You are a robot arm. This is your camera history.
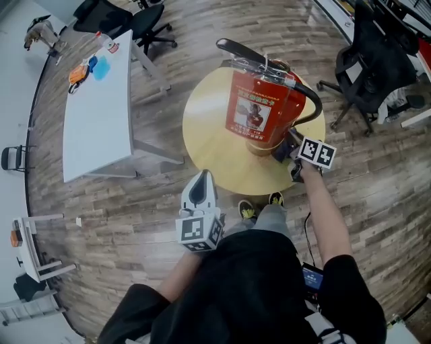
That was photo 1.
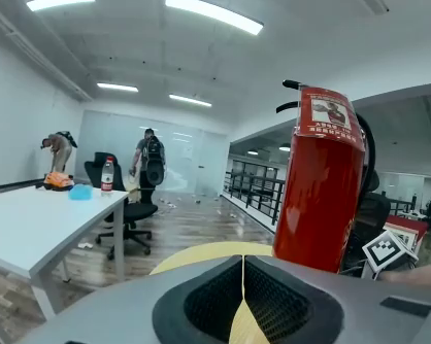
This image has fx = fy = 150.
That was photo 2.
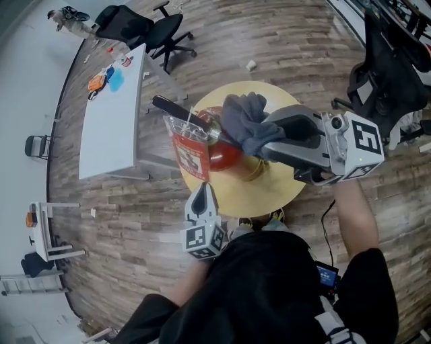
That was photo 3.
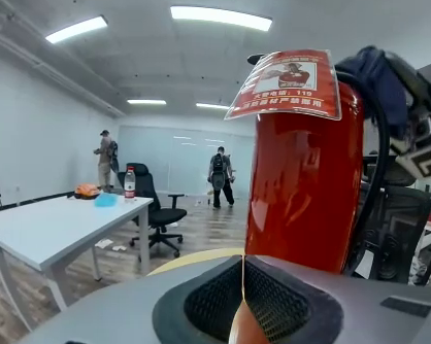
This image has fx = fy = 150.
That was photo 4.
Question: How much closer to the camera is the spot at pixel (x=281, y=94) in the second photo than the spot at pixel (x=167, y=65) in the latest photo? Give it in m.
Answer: 0.86 m.

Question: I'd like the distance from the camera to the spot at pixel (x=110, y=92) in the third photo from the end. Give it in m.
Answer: 4.80 m.

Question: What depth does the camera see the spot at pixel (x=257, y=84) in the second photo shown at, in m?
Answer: 4.18 m.

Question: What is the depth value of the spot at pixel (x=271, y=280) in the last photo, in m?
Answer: 0.07 m.

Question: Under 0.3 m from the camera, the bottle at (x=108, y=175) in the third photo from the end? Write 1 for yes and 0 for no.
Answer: 0

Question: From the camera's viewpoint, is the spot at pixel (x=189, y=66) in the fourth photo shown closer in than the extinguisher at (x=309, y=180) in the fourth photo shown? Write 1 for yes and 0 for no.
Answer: 0

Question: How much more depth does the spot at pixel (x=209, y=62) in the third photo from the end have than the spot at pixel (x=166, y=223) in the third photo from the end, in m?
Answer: 1.18 m.

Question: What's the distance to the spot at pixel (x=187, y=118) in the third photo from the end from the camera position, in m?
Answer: 5.47 m.

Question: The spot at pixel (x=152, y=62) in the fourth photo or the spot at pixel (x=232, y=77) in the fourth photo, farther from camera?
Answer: The spot at pixel (x=232, y=77) in the fourth photo.

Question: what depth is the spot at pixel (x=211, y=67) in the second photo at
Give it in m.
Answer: 3.91 m.

